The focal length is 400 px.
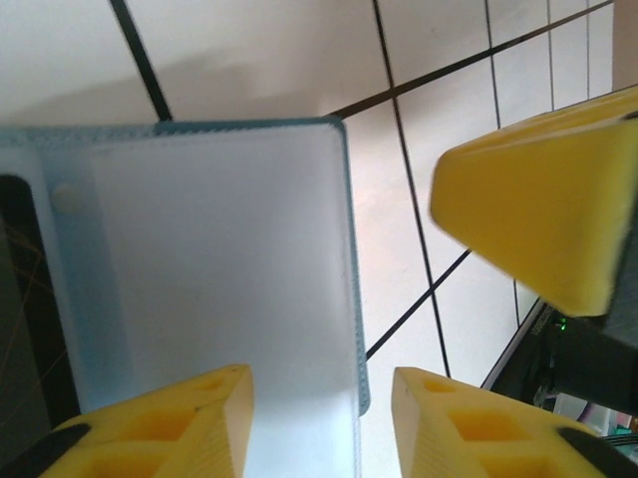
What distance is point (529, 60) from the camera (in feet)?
0.865

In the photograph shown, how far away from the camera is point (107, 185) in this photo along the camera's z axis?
9.3cm

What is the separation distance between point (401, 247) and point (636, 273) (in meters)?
0.121

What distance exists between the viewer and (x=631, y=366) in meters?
0.278

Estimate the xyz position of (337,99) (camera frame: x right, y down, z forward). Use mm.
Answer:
(7, -53, 145)

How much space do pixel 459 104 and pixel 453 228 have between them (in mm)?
145

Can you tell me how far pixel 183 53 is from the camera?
0.105 metres

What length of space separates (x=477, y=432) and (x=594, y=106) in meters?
0.076

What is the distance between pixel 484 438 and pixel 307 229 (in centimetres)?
8.2

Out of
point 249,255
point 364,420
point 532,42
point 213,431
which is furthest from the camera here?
point 532,42

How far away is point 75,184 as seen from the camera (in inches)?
3.46

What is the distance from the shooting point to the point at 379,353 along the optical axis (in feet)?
0.590

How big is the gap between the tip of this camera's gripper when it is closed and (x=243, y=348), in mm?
36

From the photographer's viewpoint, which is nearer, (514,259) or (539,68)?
(514,259)

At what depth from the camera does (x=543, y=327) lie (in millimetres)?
322

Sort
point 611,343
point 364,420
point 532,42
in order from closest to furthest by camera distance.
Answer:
point 364,420 < point 532,42 < point 611,343

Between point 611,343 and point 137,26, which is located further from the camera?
point 611,343

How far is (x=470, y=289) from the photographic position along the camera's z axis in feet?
0.777

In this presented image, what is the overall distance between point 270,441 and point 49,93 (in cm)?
12.1

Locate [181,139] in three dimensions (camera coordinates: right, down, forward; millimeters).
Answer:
(-36, -27, 104)

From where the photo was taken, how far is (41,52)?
84 millimetres

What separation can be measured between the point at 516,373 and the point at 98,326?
0.297 metres

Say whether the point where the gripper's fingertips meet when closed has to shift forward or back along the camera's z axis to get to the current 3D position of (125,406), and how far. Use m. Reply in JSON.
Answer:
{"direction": "back", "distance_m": 0.024}

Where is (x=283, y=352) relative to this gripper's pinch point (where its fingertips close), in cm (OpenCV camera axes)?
(-1.3, 0.3, 3.9)

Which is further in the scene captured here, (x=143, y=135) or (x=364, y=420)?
(x=364, y=420)

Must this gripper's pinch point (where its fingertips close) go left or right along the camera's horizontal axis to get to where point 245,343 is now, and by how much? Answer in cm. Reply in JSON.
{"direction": "left", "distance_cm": 2.3}

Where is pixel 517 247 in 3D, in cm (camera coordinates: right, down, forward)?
(3.8, 0.1, 7.4)
